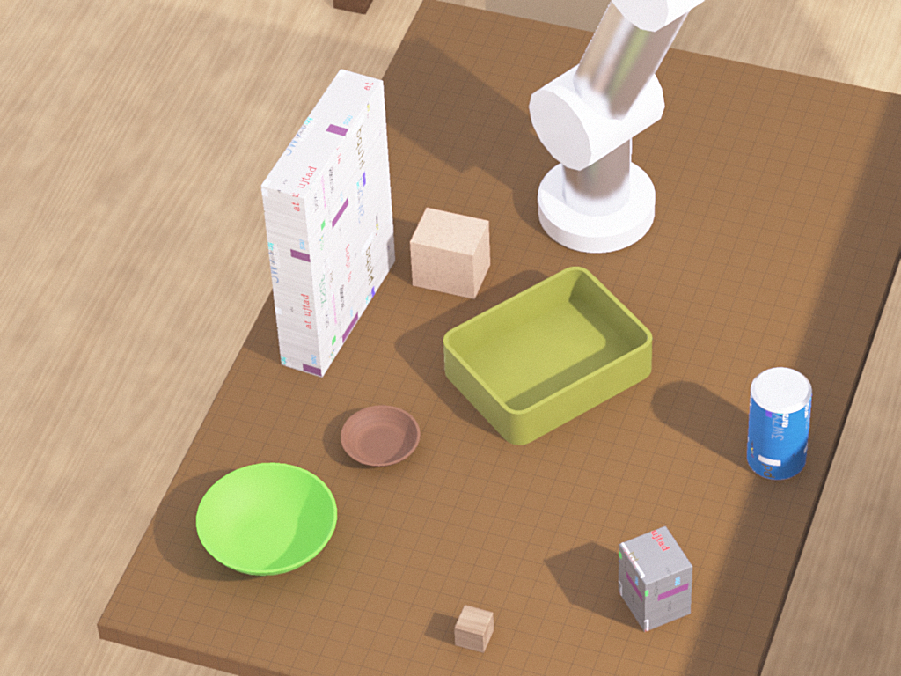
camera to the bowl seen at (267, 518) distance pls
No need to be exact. 11 feet
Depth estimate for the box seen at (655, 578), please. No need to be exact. 10 feet
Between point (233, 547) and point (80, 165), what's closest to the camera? Point (233, 547)
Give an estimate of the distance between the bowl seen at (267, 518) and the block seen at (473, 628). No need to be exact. 1 foot
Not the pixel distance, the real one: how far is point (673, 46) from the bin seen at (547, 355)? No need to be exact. 5 feet
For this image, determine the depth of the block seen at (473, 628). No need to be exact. 10 feet
